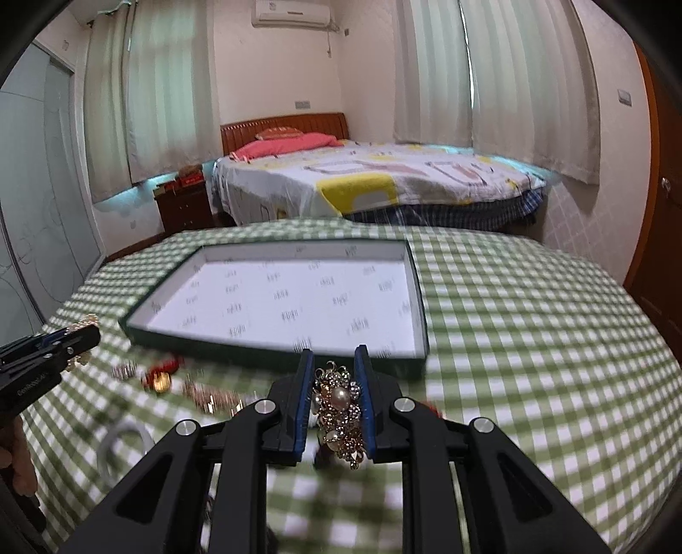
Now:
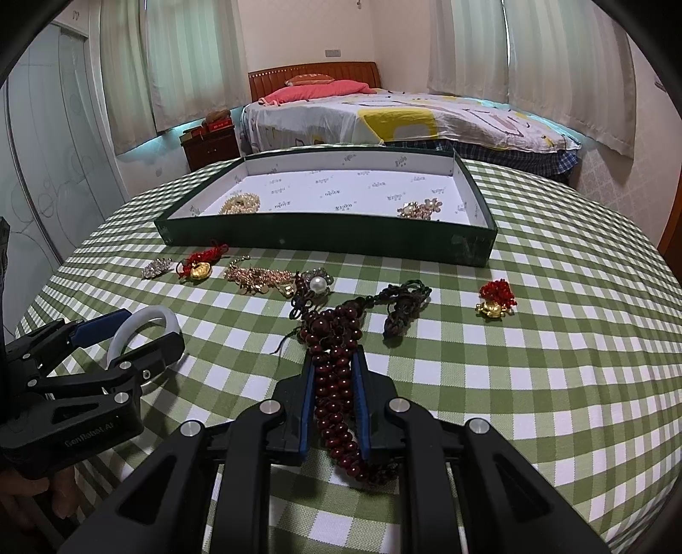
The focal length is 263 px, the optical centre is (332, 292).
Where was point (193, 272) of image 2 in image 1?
[155, 383]
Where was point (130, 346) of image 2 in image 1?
[113, 450]
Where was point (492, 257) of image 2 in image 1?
[430, 366]
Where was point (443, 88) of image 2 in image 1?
[409, 137]
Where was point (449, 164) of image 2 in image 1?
[400, 250]
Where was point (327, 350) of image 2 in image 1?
hidden
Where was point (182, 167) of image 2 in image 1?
[155, 221]
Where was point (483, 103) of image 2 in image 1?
[447, 150]
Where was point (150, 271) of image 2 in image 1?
[119, 372]
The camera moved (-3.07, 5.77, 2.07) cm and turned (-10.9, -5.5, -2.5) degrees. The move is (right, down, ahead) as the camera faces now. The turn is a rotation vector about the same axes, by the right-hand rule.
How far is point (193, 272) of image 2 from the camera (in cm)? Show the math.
Same point in image 1: (155, 383)
Lens distortion: too large to triangulate
Estimated depth: about 20.0 cm
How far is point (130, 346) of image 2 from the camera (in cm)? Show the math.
Same point in image 1: (113, 450)
Lens distortion: too large to triangulate
Estimated depth: about 15.7 cm
